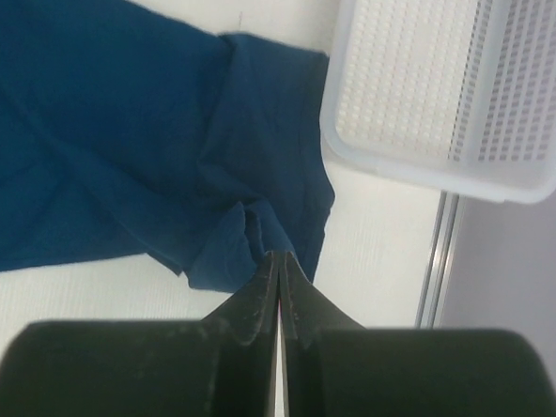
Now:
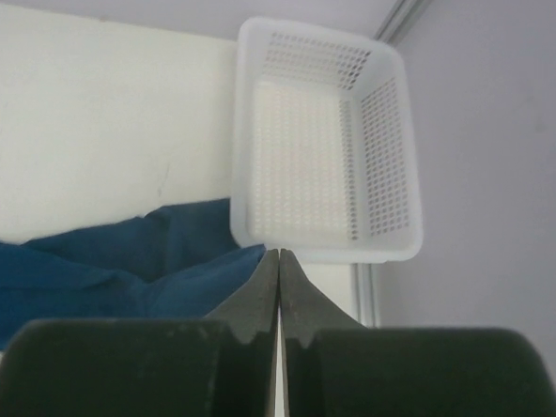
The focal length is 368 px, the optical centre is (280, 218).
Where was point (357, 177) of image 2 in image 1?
[480, 79]
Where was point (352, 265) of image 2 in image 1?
[443, 190]
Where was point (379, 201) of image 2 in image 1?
[505, 117]
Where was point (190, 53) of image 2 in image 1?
out of view
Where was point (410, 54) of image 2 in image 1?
out of view
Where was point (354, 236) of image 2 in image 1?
[456, 156]
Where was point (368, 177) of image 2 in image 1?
[497, 80]
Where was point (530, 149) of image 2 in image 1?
out of view
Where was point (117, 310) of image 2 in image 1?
[164, 197]
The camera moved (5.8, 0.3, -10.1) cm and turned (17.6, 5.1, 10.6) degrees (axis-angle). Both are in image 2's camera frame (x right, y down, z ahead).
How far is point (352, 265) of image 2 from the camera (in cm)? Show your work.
In image 1: (443, 190)
Lens distortion: small
Corrected for the turn = (443, 190) rotated by (-17.6, -5.1, -10.6) degrees = (410, 277)
Parallax in x = 410 - 352 = 58 px
Pixels from centre = 410 - 280 = 130 px
Depth = (focal length × move right - pixels from centre × move ahead) / parallax = (368 × 5.8 - 130 × (-10.1)) / 58 = (2134.4 - (-1313)) / 58 = 3447.4 / 58 = 59.4 cm
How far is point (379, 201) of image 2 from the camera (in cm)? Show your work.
In image 1: (505, 117)
Lens distortion: small
Corrected for the turn = (505, 117) rotated by (-17.6, -5.1, -10.6) degrees = (443, 201)
Parallax in x = 443 - 379 = 64 px
Pixels from centre = 443 - 280 = 163 px
Depth = (focal length × move right - pixels from centre × move ahead) / parallax = (368 × 5.8 - 163 × (-10.1)) / 64 = (2134.4 - (-1646.3)) / 64 = 3780.7 / 64 = 59.1 cm
